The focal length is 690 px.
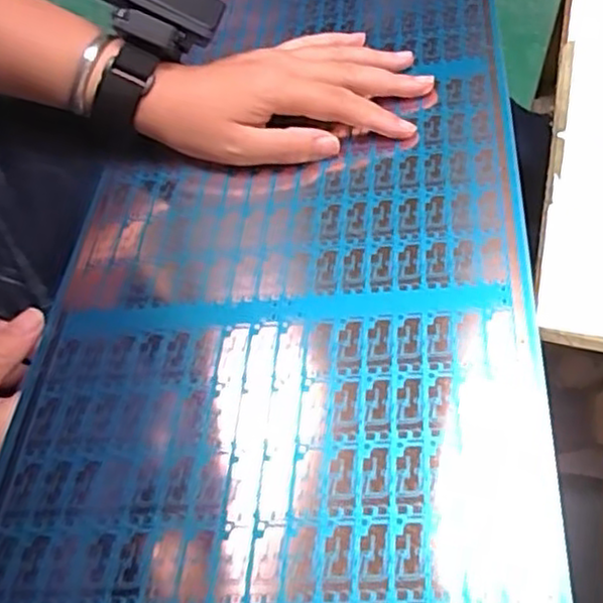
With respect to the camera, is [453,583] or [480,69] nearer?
[453,583]

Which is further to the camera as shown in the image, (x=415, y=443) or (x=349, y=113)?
(x=349, y=113)

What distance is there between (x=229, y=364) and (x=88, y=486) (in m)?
0.076

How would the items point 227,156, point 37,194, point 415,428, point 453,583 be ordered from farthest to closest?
point 37,194, point 227,156, point 415,428, point 453,583

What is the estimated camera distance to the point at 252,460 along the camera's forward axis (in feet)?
1.076

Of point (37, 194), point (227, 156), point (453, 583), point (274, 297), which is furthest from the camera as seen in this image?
point (37, 194)

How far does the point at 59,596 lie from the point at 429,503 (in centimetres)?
15.2

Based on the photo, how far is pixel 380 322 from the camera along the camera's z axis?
0.339 m

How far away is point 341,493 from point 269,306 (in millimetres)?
96

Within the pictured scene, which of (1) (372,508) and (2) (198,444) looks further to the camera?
(2) (198,444)

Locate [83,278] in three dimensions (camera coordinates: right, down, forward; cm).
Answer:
(-11.4, -1.6, 40.0)

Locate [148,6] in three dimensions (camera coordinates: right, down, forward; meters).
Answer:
(-0.086, -0.168, 0.387)

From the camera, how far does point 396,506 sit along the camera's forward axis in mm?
302

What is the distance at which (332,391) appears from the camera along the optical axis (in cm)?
33.1

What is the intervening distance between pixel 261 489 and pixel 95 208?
7.89 inches

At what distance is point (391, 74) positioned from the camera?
1.294 ft

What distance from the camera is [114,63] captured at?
1.292 feet

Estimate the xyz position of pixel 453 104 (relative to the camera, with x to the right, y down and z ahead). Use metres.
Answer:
(0.090, -0.117, 0.390)

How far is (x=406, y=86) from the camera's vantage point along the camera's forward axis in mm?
395

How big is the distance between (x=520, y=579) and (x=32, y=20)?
0.368 m

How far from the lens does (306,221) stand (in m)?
0.379

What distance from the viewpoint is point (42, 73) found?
400 mm
